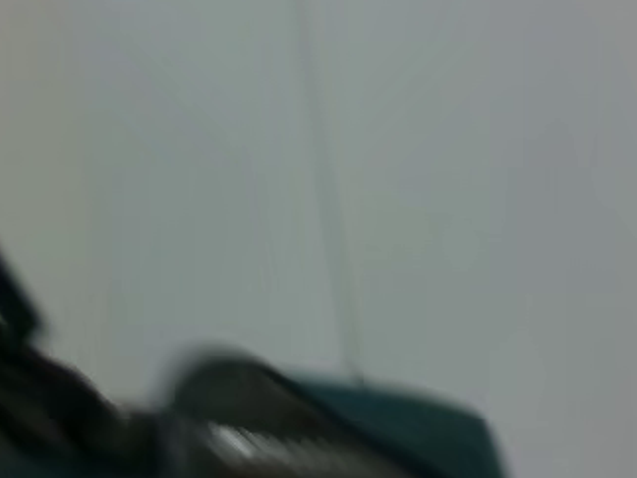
Question: Does point [463, 164] lie farther from the camera than point [610, 79]?
Answer: Yes.

Question: how much behind point [431, 134] is point [152, 333]
In centimetres, please.
Answer: About 30.8 cm.

Question: Depth of point [122, 384] minus depth of point [331, 40]? In centimetres, please.
Answer: About 31.5 cm.

Question: Find the distance between point [83, 122] and the camera. In centimetres, please.
Answer: About 97.9 cm.

Question: From point [83, 122], how far is point [463, 164]? In centimetres, please.
Answer: About 45.0 cm.

Question: Point [610, 79] and point [331, 40]: distance? In centimetres, please.
Answer: About 20.2 cm.

